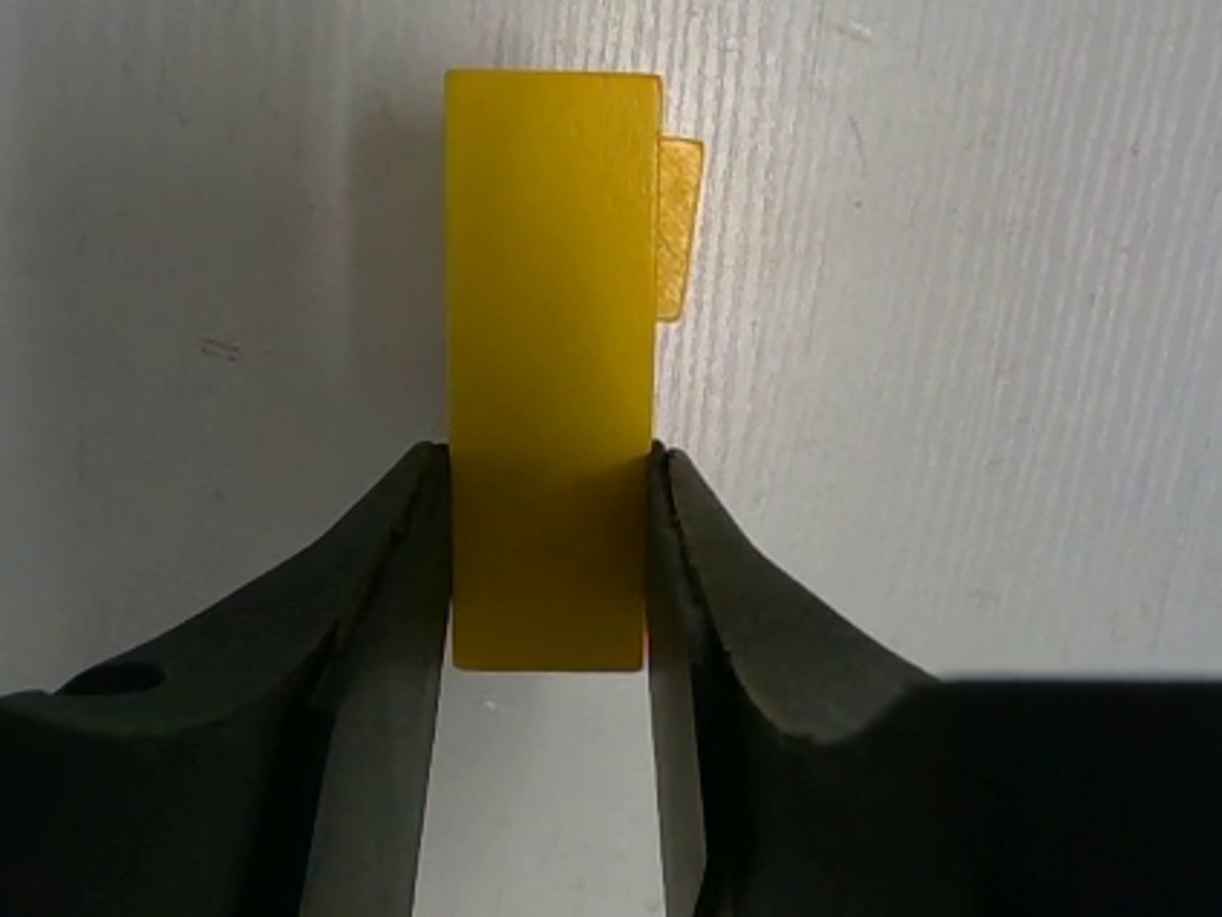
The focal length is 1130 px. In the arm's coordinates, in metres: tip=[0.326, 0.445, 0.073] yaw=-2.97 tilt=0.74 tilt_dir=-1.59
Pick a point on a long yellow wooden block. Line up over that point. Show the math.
Long yellow wooden block: pixel (543, 301)
Spot straight below the gripper: (552, 471)
Error right in the image ≈ -0.003 m
Error up in the image ≈ 0.024 m
Image right, in the arm's axes = (cos(yaw), sin(yaw)) = (cos(-2.97), sin(-2.97)) = (-0.985, -0.171)
Image up, in the arm's axes = (-sin(yaw), cos(yaw)) = (0.171, -0.985)
Move = error right · image right + error up · image up = -0.003 · (-0.985, -0.171) + 0.024 · (0.171, -0.985) = (0.007, -0.023) m
Goal = tip + move = (0.326, 0.445) + (0.007, -0.023) = (0.333, 0.422) m
Length of the move = √(0.007² + (-0.023)²) = 0.024 m
Lined up before the move (within 0.02 m)? 0.024 ≥ 0.02, so no
